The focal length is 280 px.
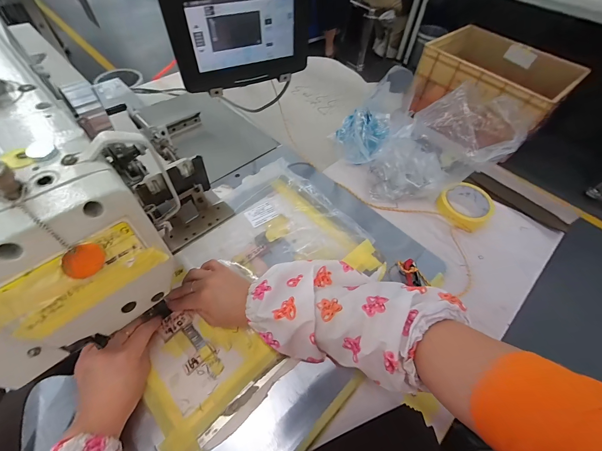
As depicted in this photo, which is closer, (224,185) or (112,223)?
(112,223)

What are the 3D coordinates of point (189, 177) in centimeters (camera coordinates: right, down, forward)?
(-17.4, -7.5, 43.9)

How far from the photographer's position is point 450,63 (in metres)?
1.861

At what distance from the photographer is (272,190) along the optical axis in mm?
535

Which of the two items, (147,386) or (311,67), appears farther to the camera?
(311,67)

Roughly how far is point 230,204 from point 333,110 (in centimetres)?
38.3

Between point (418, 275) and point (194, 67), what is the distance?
46.5 cm

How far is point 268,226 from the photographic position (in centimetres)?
48.1

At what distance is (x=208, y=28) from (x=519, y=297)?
61.5cm

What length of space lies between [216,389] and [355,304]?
0.197m

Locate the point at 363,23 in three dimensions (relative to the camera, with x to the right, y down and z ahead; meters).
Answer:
(0.515, -1.664, 2.313)

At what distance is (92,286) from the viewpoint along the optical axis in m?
0.215

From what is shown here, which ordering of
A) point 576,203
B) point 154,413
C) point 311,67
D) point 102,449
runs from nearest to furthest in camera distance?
point 102,449
point 154,413
point 311,67
point 576,203

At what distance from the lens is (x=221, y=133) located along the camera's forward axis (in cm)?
62.7

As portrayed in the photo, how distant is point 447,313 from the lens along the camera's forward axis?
298mm

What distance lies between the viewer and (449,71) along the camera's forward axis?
1905 millimetres

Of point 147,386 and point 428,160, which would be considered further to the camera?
point 428,160

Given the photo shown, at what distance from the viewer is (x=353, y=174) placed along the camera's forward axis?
0.571m

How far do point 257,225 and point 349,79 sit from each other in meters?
0.560

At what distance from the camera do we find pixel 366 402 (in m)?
0.349

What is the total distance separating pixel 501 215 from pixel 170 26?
625 mm

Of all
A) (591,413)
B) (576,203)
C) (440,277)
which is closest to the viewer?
(591,413)

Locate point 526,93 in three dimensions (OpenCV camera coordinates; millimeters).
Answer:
(1292, -758, 1614)
